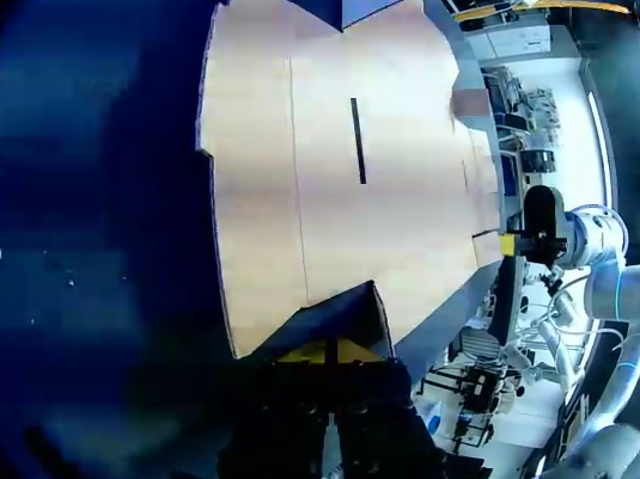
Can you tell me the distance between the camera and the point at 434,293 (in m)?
0.177

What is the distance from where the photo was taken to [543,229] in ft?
0.803

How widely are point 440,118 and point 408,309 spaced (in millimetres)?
172

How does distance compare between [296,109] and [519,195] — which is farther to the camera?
[519,195]

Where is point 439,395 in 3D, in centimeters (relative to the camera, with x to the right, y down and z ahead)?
(152.5, 203.2, 254.0)

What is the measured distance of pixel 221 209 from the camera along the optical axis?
71 mm

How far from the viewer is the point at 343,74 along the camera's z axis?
0.347 feet

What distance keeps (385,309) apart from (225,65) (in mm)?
135

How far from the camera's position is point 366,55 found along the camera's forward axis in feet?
0.390

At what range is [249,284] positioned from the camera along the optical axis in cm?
7.8

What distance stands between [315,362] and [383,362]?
0.025m

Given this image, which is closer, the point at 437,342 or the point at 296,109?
the point at 296,109

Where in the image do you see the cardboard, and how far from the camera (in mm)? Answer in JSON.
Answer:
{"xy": [342, 167], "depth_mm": 106}

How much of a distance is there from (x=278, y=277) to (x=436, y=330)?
16.8cm

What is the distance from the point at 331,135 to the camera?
10.1 centimetres

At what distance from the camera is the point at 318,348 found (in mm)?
99

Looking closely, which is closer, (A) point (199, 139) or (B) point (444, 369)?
(A) point (199, 139)

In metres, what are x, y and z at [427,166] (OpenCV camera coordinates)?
(0.078, -0.054, 0.167)
